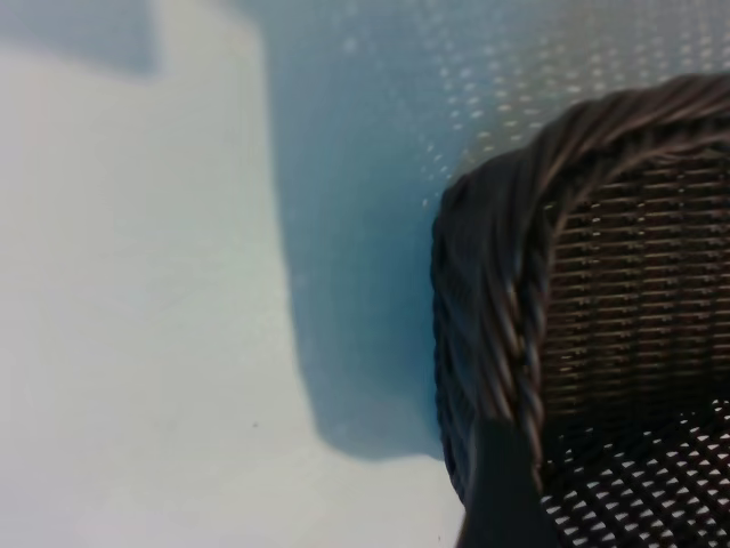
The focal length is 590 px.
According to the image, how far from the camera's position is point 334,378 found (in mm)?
228

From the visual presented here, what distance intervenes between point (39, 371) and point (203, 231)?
0.066 metres

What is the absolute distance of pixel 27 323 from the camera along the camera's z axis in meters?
0.174

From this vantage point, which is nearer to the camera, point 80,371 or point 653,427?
point 80,371

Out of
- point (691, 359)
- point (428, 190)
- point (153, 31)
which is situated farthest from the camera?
point (691, 359)

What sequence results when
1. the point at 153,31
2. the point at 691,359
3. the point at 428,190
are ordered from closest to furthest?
the point at 153,31 → the point at 428,190 → the point at 691,359

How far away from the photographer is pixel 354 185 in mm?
197

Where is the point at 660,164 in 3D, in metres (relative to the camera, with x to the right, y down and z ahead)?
(0.113, -0.037, 0.232)

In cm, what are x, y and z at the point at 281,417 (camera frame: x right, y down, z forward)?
(-3.4, 6.0, 22.5)

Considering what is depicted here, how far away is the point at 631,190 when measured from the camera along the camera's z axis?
23.3 cm

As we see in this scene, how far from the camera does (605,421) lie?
28.0 centimetres

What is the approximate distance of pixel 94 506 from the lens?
20.9 cm

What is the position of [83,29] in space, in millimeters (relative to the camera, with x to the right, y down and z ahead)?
(-72, -58, 149)

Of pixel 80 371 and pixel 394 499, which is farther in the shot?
pixel 394 499

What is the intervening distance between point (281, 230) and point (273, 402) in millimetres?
69

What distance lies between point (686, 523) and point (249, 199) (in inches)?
9.02

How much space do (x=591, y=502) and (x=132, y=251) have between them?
218mm

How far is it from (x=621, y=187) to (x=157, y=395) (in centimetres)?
18.7

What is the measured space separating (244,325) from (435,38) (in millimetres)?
113

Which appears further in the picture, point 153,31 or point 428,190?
point 428,190

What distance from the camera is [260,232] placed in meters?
0.191

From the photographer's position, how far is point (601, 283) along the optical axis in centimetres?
24.8

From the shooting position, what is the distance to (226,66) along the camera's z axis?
165 millimetres
